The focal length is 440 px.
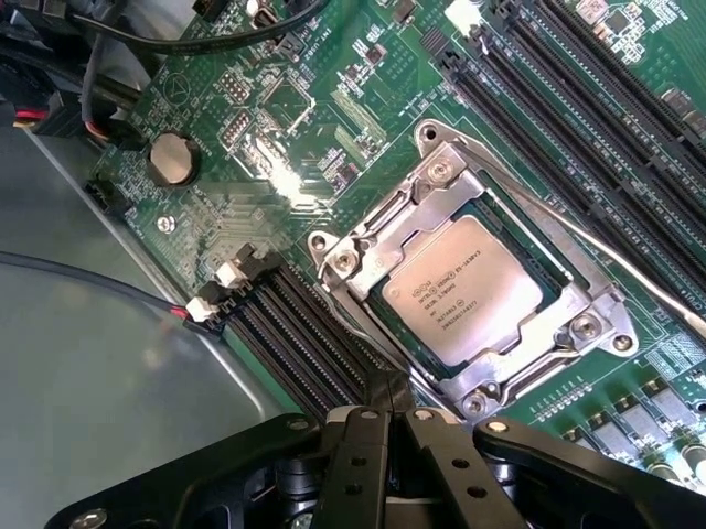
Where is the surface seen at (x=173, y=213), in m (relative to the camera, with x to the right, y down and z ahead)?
(-0.076, -0.024, 0.184)

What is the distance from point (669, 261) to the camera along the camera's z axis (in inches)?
5.18

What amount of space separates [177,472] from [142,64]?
184mm

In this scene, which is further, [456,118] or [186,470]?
[456,118]

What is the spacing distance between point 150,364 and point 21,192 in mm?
82

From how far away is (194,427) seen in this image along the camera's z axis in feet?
0.548

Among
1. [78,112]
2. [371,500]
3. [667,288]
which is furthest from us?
[78,112]

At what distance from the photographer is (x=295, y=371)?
0.177m

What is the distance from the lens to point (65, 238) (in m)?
0.166

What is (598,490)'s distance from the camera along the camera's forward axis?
0.242 ft

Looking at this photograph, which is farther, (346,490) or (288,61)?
(288,61)

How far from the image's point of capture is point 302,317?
0.174 metres

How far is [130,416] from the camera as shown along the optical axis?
0.161 meters

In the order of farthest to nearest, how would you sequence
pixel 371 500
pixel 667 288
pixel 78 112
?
pixel 78 112 → pixel 667 288 → pixel 371 500

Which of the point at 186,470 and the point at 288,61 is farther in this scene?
the point at 288,61

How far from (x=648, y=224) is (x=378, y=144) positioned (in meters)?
0.089

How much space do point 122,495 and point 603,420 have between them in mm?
145

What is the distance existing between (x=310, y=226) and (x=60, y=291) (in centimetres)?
9.2

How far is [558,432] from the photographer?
15.3 centimetres

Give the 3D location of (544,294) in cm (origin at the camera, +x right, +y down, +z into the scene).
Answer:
(6.3, 0.8, 14.2)

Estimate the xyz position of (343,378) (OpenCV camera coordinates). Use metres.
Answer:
(-0.003, 0.043, 0.172)

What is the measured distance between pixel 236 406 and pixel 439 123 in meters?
0.133

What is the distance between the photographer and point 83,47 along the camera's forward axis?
0.636 ft
